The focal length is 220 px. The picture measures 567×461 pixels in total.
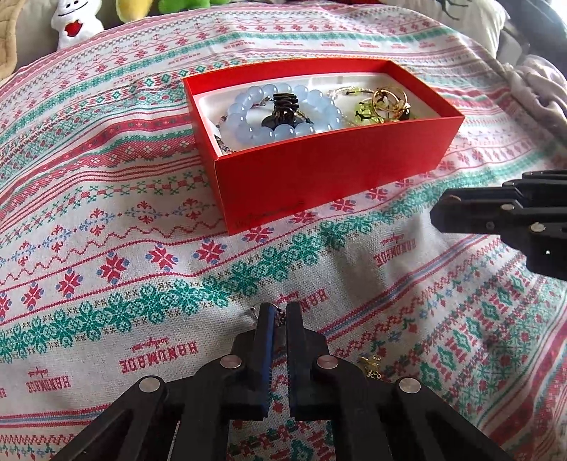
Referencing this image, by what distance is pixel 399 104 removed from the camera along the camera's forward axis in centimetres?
15.3

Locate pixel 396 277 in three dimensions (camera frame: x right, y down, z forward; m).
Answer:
(0.062, 0.021, 0.132)

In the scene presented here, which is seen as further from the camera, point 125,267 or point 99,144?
point 99,144

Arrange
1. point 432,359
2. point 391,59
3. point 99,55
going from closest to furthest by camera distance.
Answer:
point 432,359 → point 99,55 → point 391,59

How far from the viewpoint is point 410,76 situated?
6.68 inches

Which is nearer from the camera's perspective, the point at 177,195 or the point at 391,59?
the point at 177,195

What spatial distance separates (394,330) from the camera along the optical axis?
11.8cm

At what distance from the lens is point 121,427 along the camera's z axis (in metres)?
0.046

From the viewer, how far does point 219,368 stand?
0.072m

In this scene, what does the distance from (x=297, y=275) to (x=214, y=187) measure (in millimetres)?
63

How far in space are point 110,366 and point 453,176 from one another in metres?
0.259

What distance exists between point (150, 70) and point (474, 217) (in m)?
0.346

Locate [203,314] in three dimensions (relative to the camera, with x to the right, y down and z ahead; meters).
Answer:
(-0.038, 0.035, 0.114)

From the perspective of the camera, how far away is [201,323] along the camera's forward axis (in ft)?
0.364

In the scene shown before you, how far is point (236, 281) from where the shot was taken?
0.422 ft

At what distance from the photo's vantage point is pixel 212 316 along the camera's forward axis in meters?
0.115

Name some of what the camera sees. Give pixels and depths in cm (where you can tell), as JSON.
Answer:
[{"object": "patterned bedspread", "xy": [106, 227], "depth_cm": 11.9}, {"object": "pale blue bead bracelet", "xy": [283, 117]}, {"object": "small gold earring", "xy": [370, 365], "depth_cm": 11.0}, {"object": "small silver ring", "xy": [280, 316]}, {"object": "open red box", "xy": [319, 177], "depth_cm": 13.5}]

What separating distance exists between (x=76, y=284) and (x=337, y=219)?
0.149 metres
